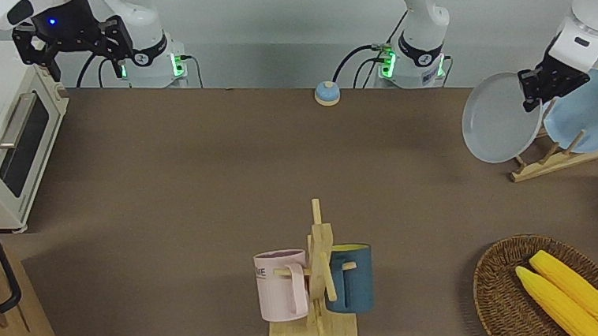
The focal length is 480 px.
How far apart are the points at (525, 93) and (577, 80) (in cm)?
9.3
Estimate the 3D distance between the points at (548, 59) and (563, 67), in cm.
2.8
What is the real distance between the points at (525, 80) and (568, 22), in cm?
12.5
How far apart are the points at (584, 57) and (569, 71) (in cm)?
8.0
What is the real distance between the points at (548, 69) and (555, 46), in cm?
10.1
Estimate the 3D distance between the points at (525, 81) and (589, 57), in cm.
13.0
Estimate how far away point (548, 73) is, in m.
0.842
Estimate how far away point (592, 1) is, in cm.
71.0
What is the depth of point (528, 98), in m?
0.891
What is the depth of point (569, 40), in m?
0.739
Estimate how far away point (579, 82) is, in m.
0.874
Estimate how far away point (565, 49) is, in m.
0.736
